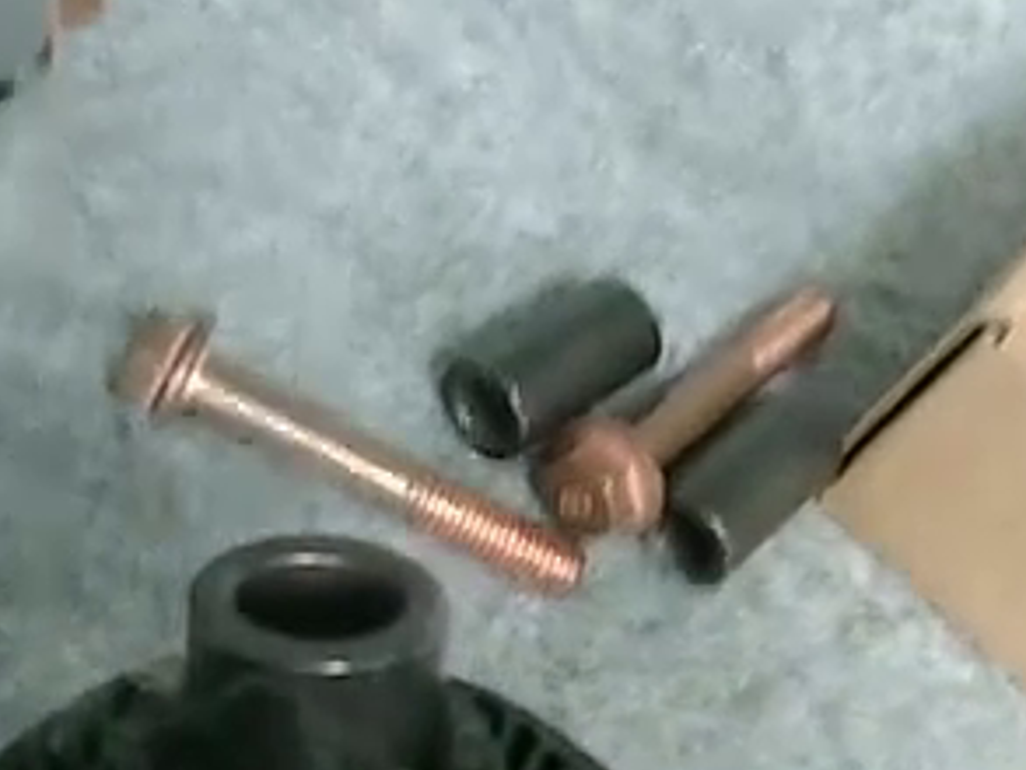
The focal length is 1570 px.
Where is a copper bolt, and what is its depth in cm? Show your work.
Pixel: (166, 372)
Edge pixels: (126, 341), (581, 550)
Span in the image = √((581 - 126)² + (550 - 341)²) = 501 px
Real span ≈ 7.5 cm
Depth = focal length × real span / span in the image = 1570 × 7.5 / 501 = 23.5 cm
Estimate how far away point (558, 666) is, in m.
0.23
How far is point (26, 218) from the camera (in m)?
0.25
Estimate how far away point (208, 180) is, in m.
0.26
